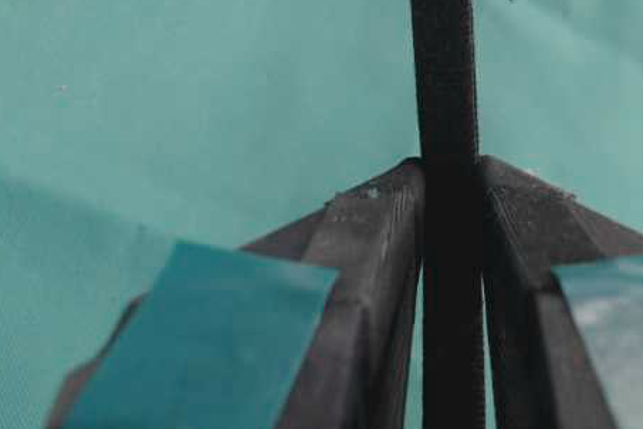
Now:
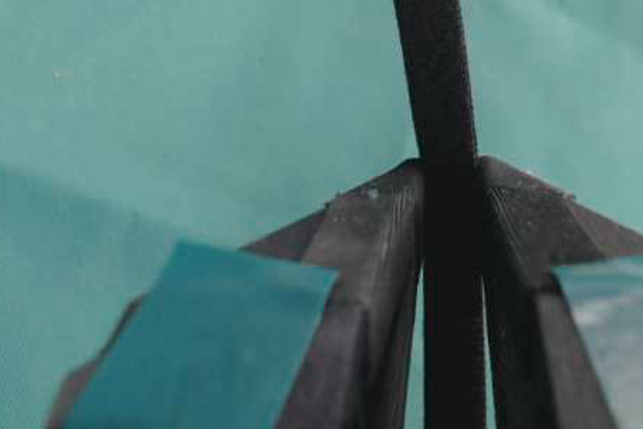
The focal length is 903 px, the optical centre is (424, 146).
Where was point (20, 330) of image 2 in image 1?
[26, 341]
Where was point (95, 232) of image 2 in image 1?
[101, 243]
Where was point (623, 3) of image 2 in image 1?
[627, 16]
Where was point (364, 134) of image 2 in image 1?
[368, 146]
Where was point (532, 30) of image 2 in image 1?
[536, 42]
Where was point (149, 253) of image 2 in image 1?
[155, 265]
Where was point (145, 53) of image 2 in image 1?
[151, 64]
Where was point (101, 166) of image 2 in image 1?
[107, 178]
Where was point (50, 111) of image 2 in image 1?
[57, 122]
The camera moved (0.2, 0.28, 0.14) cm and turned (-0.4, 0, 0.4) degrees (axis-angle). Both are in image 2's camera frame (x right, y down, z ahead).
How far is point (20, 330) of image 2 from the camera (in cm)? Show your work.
Same point in image 1: (26, 341)
Lens distortion: small
With the camera's turn undone = (26, 341) rotated by (0.4, 0, -0.4) degrees = (28, 337)
Parallax in x = 28 - 20 = 8 px, too small to triangulate
Depth: about 32.8 cm
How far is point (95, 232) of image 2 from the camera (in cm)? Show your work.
Same point in image 1: (101, 243)
Lens distortion: small
With the camera's turn undone = (101, 243) rotated by (0.4, 0, -0.4) degrees = (102, 239)
Parallax in x = 102 - 95 = 7 px, too small to triangulate
Depth: about 36.5 cm
